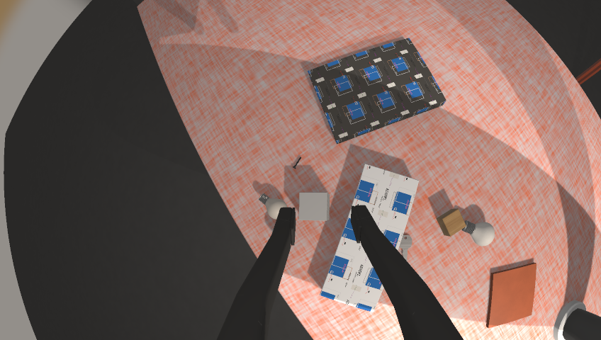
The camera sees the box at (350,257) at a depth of thirty-four centimetres.
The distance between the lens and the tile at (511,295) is twenty-nine centimetres.
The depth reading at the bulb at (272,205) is thirty-seven centimetres.
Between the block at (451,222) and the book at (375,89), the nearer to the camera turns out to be the block.
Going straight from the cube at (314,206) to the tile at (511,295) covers thirty-seven centimetres.
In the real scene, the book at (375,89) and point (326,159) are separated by fourteen centimetres, point to point.
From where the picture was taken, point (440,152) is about thirty-seven centimetres away.
